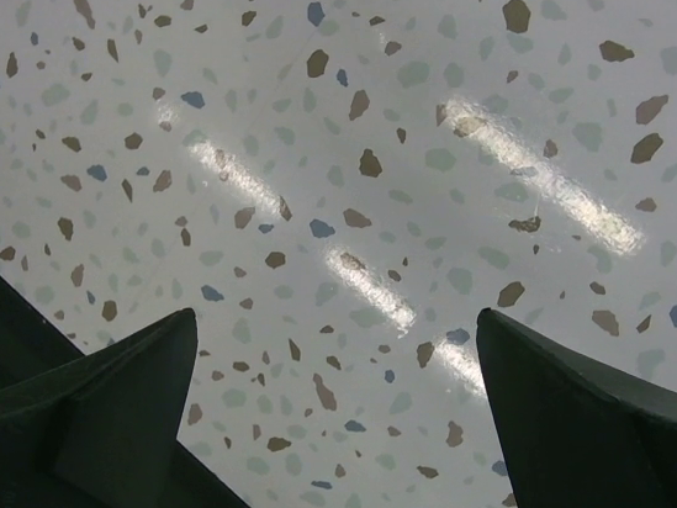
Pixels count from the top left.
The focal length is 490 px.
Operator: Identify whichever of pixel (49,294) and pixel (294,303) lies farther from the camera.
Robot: Pixel (49,294).
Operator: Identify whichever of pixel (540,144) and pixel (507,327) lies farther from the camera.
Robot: Pixel (540,144).
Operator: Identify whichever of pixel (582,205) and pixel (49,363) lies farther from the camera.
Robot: Pixel (49,363).
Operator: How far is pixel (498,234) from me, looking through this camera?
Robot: 31.7 centimeters.
